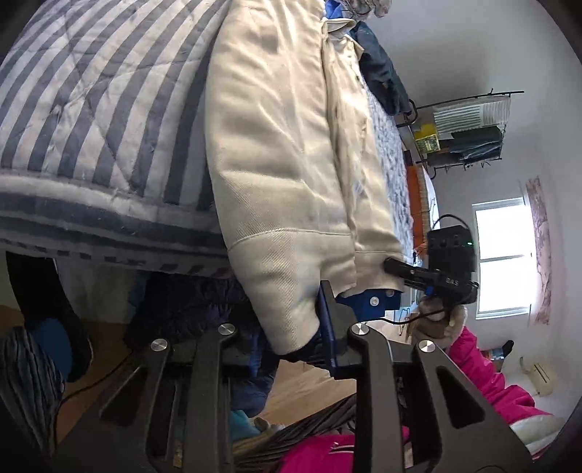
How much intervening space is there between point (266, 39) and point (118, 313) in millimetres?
435

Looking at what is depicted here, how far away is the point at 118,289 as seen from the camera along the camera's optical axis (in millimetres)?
286

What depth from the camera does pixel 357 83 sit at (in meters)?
0.346

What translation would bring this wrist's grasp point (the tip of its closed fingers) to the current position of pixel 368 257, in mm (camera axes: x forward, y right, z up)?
(120, 89, 4)

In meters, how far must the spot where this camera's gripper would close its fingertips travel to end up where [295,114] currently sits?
0.133

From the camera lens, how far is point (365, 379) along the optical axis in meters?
0.055

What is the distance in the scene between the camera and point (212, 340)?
0.069 metres

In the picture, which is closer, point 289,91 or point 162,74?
point 162,74

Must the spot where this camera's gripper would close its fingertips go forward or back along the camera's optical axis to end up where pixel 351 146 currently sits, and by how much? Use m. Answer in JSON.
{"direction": "forward", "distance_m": 0.110}

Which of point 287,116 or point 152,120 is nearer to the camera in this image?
point 152,120

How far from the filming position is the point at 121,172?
91mm

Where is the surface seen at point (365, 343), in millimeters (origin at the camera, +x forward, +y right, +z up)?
(69, 26, -40)

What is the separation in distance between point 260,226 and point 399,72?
2475mm

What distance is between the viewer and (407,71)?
1.606 metres

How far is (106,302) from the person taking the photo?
0.885 feet

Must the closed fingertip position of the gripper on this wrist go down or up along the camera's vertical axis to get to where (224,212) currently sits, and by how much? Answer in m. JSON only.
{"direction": "up", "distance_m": 0.043}

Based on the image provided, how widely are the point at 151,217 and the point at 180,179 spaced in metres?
0.029

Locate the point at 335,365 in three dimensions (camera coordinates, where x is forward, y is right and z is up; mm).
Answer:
(65, 15, -45)

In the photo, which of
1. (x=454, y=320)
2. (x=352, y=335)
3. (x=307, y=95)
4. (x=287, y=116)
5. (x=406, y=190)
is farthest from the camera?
(x=406, y=190)

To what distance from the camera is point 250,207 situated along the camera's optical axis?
3.91 inches

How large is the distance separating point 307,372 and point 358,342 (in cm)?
77.9

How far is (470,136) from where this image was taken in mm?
1847

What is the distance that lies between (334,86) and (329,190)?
161 millimetres

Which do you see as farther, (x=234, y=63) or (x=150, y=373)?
(x=234, y=63)

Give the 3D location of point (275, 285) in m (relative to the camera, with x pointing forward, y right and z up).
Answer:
(0.096, -0.007, -0.024)

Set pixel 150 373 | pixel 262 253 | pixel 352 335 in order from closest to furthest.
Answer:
pixel 150 373 → pixel 352 335 → pixel 262 253

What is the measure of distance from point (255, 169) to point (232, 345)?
0.082 meters
